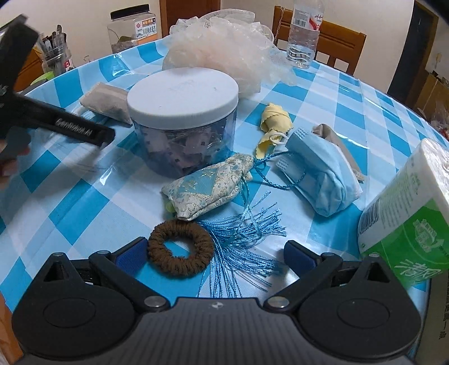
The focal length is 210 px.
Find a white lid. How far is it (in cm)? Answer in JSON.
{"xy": [182, 97], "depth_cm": 14.8}
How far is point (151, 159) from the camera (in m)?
0.182
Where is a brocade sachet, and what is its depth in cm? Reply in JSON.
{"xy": [208, 187], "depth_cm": 15.3}
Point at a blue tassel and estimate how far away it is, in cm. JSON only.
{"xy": [238, 244], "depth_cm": 15.3}
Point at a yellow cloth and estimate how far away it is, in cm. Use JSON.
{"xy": [274, 123], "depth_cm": 21.5}
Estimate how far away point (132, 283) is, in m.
0.070
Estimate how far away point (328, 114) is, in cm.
26.9
